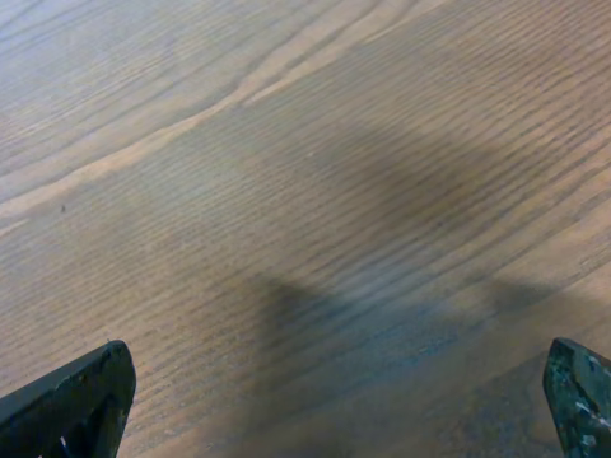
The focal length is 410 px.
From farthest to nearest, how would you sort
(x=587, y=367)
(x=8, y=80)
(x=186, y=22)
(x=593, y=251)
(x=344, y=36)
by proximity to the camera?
(x=8, y=80), (x=186, y=22), (x=344, y=36), (x=593, y=251), (x=587, y=367)

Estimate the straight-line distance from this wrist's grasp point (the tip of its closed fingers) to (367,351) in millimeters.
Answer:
57

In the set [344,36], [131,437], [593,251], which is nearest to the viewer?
[593,251]

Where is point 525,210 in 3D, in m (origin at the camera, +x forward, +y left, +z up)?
(0.156, -0.086, 0.007)

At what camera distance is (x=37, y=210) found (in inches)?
9.60

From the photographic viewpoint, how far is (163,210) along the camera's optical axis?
21.4 cm

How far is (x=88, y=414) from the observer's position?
83 millimetres

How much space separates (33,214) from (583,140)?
282mm

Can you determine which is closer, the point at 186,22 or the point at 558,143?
the point at 558,143

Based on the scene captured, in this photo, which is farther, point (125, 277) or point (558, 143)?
point (125, 277)

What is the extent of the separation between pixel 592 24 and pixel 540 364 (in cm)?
16.9

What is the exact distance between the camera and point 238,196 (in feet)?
0.667

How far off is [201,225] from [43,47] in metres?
0.263

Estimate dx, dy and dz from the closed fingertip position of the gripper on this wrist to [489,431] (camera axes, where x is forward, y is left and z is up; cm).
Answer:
(3.0, -5.1, -2.9)

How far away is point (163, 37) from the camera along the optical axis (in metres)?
0.299

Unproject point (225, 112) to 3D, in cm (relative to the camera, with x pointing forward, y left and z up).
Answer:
(23.7, 4.5, 6.6)

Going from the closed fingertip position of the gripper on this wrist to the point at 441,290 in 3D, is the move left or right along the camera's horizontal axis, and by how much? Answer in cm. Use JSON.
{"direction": "right", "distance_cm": 4.4}

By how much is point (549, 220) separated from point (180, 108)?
207 millimetres

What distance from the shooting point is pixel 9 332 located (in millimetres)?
204

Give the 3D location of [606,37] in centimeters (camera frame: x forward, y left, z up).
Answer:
(18.4, -14.2, 9.1)

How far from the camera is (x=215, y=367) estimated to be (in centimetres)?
16.4

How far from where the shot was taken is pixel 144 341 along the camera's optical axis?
179 millimetres

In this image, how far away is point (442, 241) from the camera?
6.30 inches

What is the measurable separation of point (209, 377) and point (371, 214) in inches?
3.63

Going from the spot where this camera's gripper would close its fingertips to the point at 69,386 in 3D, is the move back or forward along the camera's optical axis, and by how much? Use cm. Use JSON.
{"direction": "back", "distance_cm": 1.8}

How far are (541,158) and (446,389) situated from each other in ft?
0.333

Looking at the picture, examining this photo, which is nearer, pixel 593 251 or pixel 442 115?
pixel 593 251
